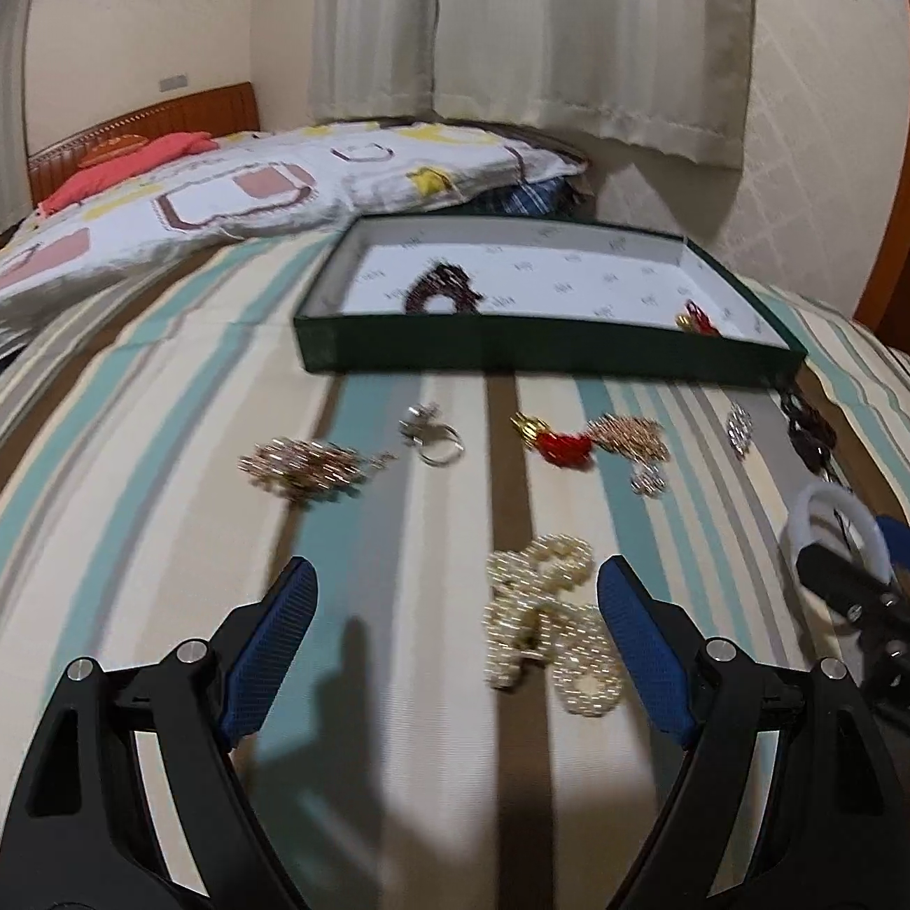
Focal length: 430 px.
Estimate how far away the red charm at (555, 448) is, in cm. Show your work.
True span ≈ 2.4 cm
Edge pixels: (535, 447), (591, 452)
Span in pixels = √((591 - 535)² + (452 - 447)²) = 56 px
Depth = focal length · true span / span in pixels = 430 · 2.4 / 56 = 18.4 cm
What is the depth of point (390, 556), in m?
0.15
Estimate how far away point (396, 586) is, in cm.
14.3
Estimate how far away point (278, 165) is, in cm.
59.8
